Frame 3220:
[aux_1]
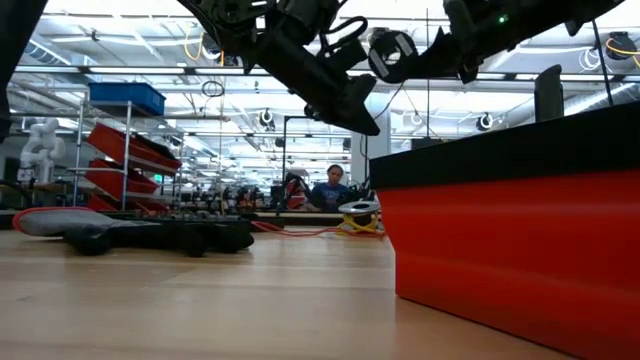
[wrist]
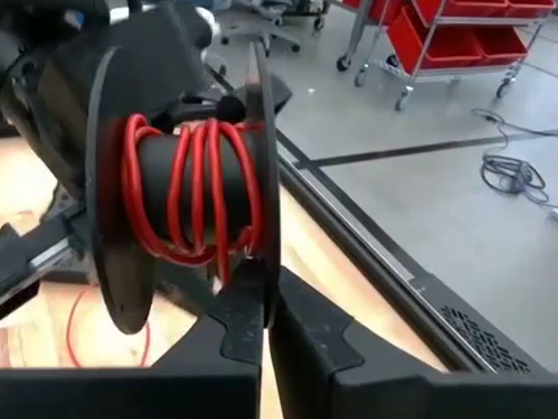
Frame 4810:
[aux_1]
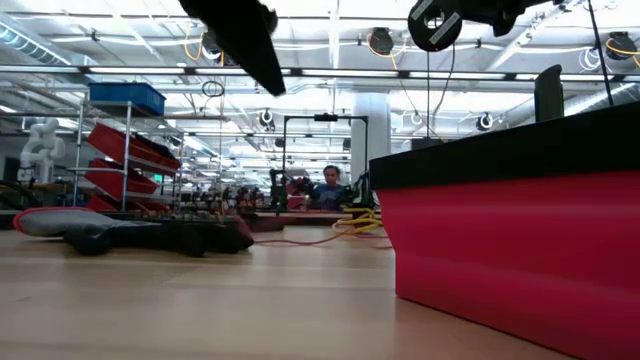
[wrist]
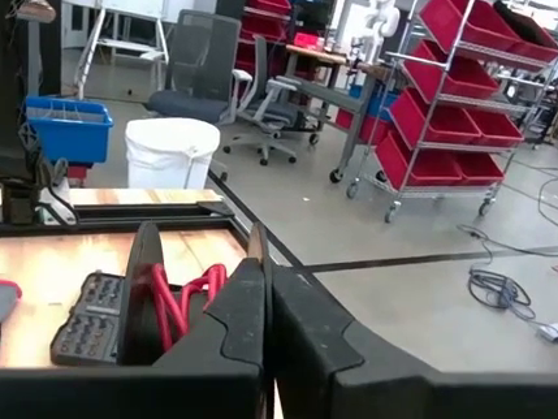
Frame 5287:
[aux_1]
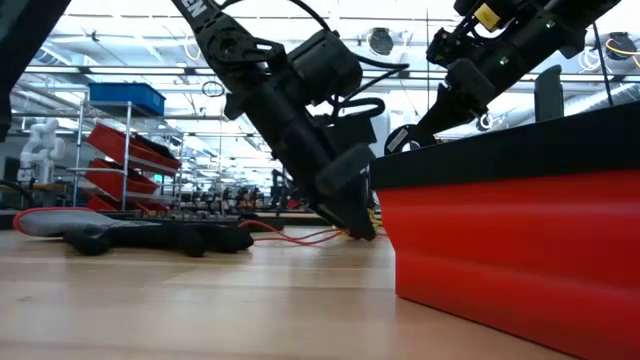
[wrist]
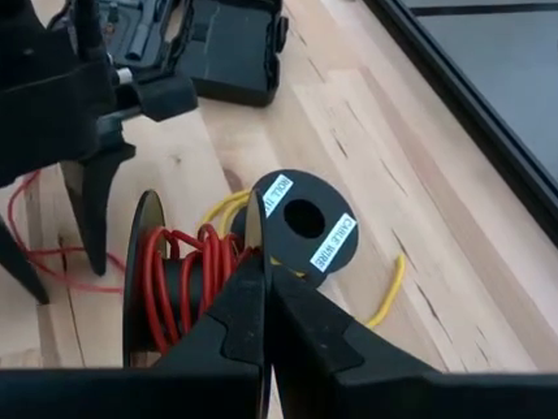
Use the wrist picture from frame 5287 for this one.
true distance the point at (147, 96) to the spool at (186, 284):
0.4 ft
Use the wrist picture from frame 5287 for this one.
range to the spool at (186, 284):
0.4 ft
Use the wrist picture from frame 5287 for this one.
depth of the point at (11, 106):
0.4 ft
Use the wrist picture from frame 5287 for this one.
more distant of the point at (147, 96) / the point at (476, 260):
the point at (476, 260)
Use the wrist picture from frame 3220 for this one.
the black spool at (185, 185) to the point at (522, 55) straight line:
13.0 ft
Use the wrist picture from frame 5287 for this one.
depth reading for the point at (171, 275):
0.4 ft
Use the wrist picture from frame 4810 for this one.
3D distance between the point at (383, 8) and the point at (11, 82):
10.8 ft
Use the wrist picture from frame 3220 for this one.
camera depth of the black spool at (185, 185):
0.4 ft
